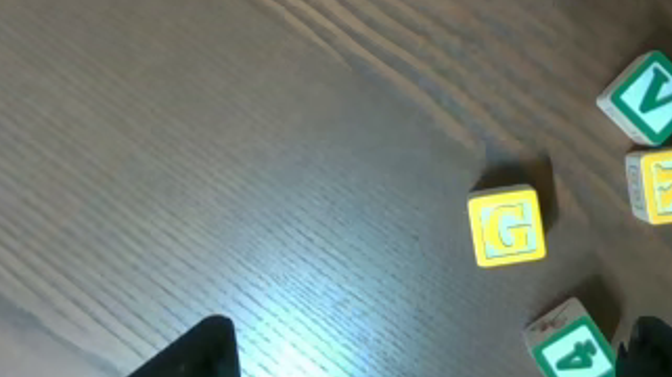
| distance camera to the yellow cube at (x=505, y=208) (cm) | 29.3 |
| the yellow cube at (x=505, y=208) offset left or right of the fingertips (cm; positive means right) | +3.6 |
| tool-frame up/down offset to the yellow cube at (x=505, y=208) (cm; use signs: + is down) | +9.2 |
